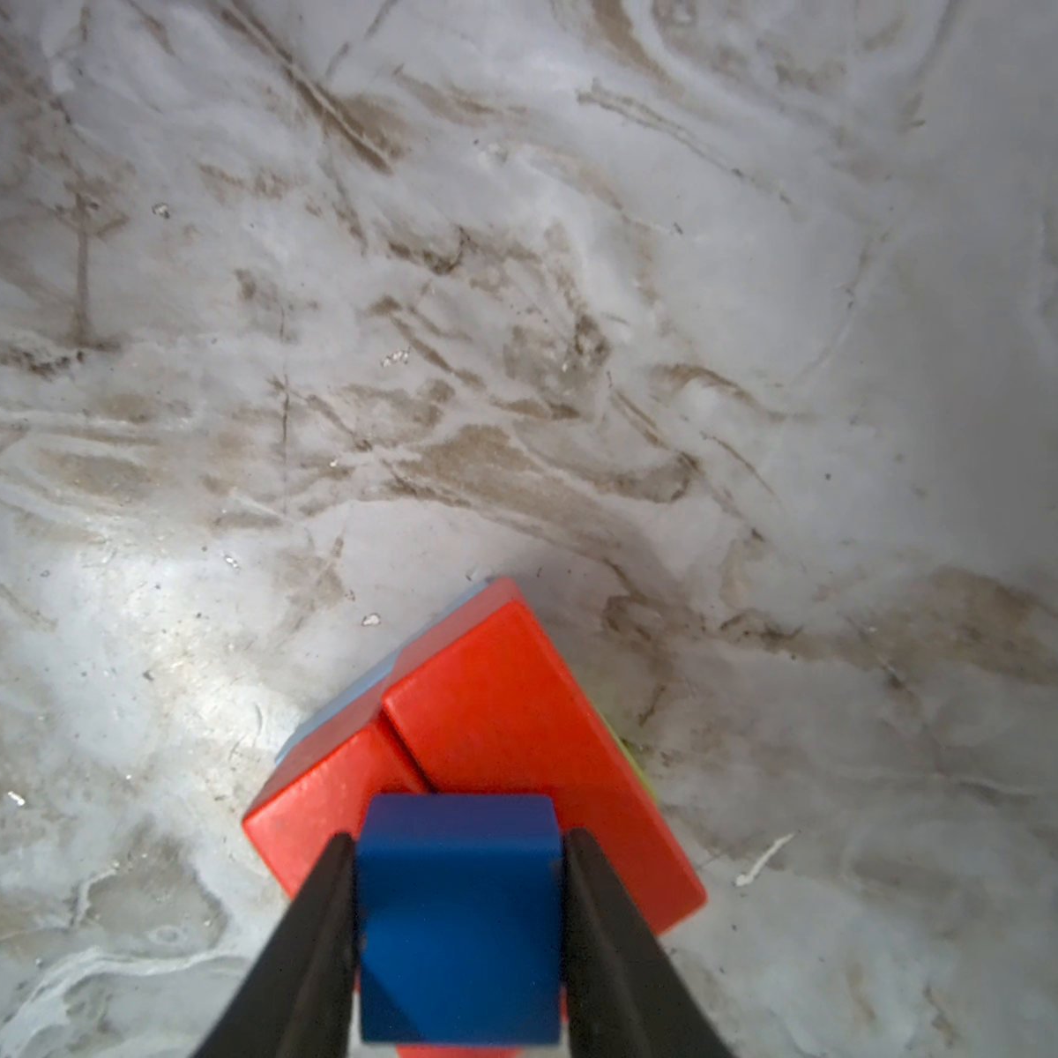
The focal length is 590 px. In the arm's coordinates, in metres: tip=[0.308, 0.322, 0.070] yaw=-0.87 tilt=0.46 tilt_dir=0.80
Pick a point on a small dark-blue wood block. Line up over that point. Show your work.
Small dark-blue wood block: at (458, 915)
Where the gripper would land: (453, 861)
Gap right in the image ≈ 0.002 m
Gap up in the image ≈ -0.001 m
Image right, in the arm's axes = (cos(yaw), sin(yaw)) = (cos(-0.87), sin(-0.87)) = (0.645, -0.764)
Image up, in the arm's axes = (-sin(yaw), cos(yaw)) = (0.764, 0.645)
Move = gap right · image right + gap up · image up = 0.002 · (0.645, -0.764) + (-0.001) · (0.764, 0.645) = (0.001, -0.002) m
New position = tip + move = (0.308, 0.322) + (0.001, -0.002) = (0.309, 0.320) m
Distance to move = √(0.001² + (-0.002)²) = 0.002 m
Lined up before moving (within 0.02 m)? 0.002 < 0.02, so yes
